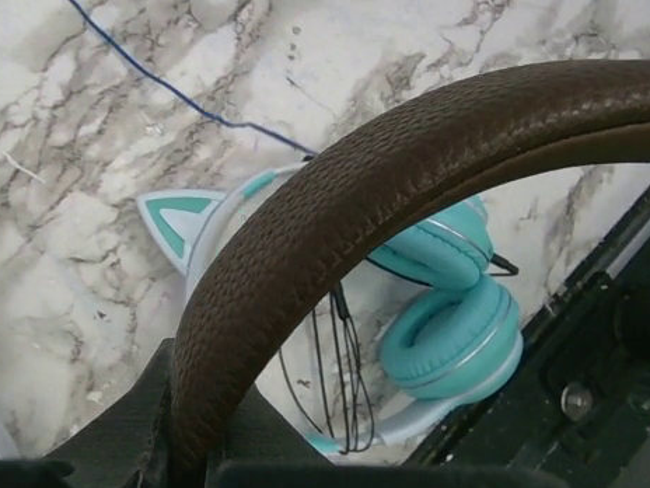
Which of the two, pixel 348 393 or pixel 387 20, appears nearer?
pixel 348 393

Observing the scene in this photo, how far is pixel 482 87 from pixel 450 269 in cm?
28.7

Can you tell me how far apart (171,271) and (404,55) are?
23.1 cm

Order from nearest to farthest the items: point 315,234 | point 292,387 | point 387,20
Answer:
point 315,234 < point 292,387 < point 387,20

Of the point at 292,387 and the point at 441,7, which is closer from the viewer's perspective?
the point at 292,387

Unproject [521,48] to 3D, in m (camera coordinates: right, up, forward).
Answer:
(0.150, 0.151, 0.506)

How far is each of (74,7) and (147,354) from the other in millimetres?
207

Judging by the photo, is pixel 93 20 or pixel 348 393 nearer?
pixel 93 20

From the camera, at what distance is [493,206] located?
47.9cm

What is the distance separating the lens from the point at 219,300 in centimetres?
8.6

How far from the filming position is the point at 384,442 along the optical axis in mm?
369

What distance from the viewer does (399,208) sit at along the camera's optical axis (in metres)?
0.081

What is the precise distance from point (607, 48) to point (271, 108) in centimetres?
31.7

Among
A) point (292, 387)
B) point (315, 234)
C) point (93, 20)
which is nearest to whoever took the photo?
point (315, 234)

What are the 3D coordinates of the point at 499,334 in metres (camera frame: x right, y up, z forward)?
(0.099, -0.053, 0.368)

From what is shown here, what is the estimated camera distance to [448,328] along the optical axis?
365mm

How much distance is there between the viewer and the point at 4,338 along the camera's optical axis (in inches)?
12.09

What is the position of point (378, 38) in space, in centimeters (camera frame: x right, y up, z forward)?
(3.6, 14.3, 44.3)

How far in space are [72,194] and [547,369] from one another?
36.7cm

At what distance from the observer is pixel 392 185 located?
8.0 cm

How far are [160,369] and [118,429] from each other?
0.031 metres

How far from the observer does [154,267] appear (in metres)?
0.351

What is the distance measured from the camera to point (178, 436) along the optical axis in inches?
3.25
